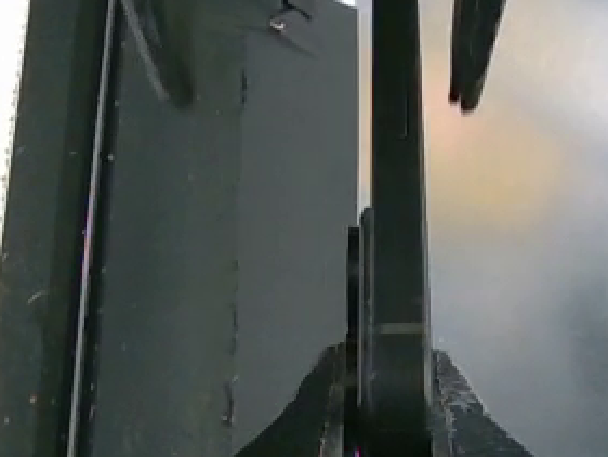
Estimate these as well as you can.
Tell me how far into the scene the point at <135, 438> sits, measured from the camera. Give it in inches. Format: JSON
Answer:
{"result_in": 14}
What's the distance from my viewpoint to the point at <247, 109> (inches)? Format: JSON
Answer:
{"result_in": 16}
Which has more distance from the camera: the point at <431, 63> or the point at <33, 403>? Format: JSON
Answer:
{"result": "point at <431, 63>"}
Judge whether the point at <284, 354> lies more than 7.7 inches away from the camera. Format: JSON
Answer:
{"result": true}
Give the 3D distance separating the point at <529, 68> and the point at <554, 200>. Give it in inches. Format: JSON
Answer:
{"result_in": 4}
